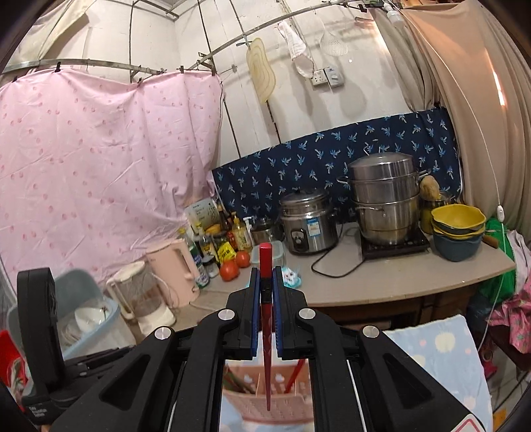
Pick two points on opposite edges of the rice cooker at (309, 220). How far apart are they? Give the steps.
Actual span ≈ 23.2 cm
Endpoints: (284, 227), (334, 214)
Span in pixels = √((334 − 284)² + (227 − 214)²) = 52 px
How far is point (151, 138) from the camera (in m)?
0.884
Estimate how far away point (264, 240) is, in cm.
111.9
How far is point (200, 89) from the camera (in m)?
1.027
